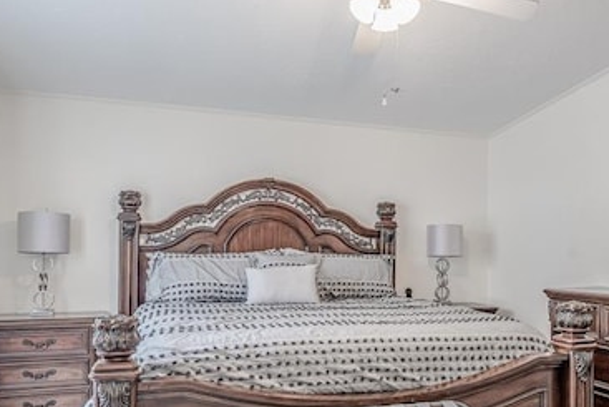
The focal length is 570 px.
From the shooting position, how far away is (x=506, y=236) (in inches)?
192

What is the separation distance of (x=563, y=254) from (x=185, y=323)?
295cm

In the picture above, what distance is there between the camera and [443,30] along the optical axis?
3437 mm

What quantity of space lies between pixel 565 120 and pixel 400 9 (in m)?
2.44

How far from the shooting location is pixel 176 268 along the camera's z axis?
396 cm

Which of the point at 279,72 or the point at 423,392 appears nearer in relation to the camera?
the point at 423,392

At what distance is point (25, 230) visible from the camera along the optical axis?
3.92m

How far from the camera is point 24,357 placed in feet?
12.0

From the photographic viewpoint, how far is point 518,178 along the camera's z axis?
4.77 m

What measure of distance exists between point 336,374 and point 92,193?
2.79m

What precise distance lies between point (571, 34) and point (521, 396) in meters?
2.23

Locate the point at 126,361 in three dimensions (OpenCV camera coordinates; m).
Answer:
(-0.60, 0.55, 2.00)

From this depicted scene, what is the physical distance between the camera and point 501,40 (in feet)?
11.6

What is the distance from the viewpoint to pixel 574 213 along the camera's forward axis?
4.08 metres

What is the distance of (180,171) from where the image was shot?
14.8ft

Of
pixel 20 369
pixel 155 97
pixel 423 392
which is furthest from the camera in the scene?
pixel 155 97

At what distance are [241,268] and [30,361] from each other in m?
1.41

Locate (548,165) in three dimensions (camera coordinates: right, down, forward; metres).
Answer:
(1.94, -0.30, 4.41)

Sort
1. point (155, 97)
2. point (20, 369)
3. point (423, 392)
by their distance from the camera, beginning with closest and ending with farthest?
point (423, 392) < point (20, 369) < point (155, 97)

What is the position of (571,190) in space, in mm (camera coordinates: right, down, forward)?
(2007, -101, 4132)

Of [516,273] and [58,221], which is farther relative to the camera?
[516,273]

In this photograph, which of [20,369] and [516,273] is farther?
[516,273]

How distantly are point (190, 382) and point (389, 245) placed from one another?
2915 millimetres
